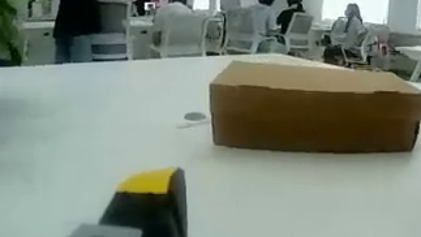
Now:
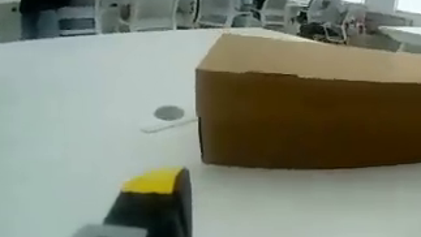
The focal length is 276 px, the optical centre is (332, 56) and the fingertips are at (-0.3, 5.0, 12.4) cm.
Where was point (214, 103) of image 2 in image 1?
[224, 109]
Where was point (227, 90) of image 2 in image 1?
[230, 97]
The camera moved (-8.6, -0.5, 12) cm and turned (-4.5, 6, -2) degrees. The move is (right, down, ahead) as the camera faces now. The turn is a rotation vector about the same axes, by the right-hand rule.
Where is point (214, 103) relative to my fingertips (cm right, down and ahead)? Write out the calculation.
Same point in image 1: (224, 109)
Lens distortion: too large to triangulate
Estimated depth ≈ 20.4 cm
Right of the camera ≈ -9.4 cm
Down from the camera ≈ 3.8 cm
Offset = (right, down, depth) − fingertips = (-9.4, 3.8, 20.4) − (-0.3, 5.0, 12.4) = (-9.1, -1.2, 8.0) cm
Between the fingers? no
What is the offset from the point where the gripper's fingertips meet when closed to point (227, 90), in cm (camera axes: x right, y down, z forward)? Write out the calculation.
Same point in image 1: (230, 97)
Lens distortion: too large to triangulate
Estimated depth ≈ 20.4 cm
Right of the camera ≈ -8.2 cm
Down from the camera ≈ 2.7 cm
Offset = (right, down, depth) − fingertips = (-8.2, 2.7, 20.4) − (-0.3, 5.0, 12.4) = (-7.9, -2.3, 8.0) cm
Between the fingers? no
